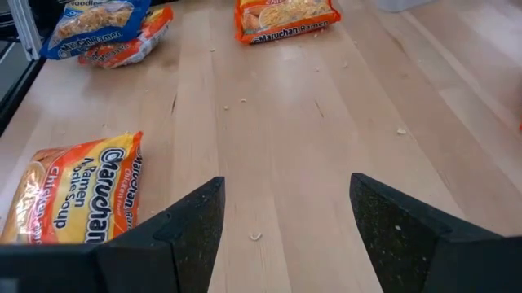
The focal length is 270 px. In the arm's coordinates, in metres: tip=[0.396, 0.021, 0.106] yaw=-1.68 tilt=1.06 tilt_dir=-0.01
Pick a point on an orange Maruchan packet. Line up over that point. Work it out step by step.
Orange Maruchan packet: at (75, 203)
Spot straight below the gripper: (300, 268)
Error right in the image ~ -0.166 m
Error up in the image ~ 0.040 m
Image right, in the arm's axes = (cos(yaw), sin(yaw)) = (cos(-1.68), sin(-1.68)) = (-0.109, -0.994)
Image up, in the arm's axes = (-sin(yaw), cos(yaw)) = (0.994, -0.109)
Move = error right * image right + error up * image up = -0.166 * (-0.109, -0.994) + 0.040 * (0.994, -0.109) = (0.058, 0.161) m
New position = tip + move = (0.396, 0.021) + (0.058, 0.161) = (0.454, 0.182) m
Distance to move = sqrt(0.058**2 + 0.161**2) = 0.171 m
Lined up to begin with (within 0.02 m)? 0.171 >= 0.02, so no
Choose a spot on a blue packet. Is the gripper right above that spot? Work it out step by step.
Blue packet: at (96, 21)
Spot straight below the gripper: (300, 268)
Error right in the image ~ -0.227 m
Error up in the image ~ 0.279 m
Image right, in the arm's axes = (cos(yaw), sin(yaw)) = (cos(-1.68), sin(-1.68)) = (-0.109, -0.994)
Image up, in the arm's axes = (-sin(yaw), cos(yaw)) = (0.994, -0.109)
Move = error right * image right + error up * image up = -0.227 * (-0.109, -0.994) + 0.279 * (0.994, -0.109) = (0.302, 0.195) m
New position = tip + move = (0.396, 0.021) + (0.302, 0.195) = (0.698, 0.216) m
Distance to move = sqrt(0.302**2 + 0.195**2) = 0.359 m
Lined up (within 0.02 m)? 0.359 >= 0.02, so no
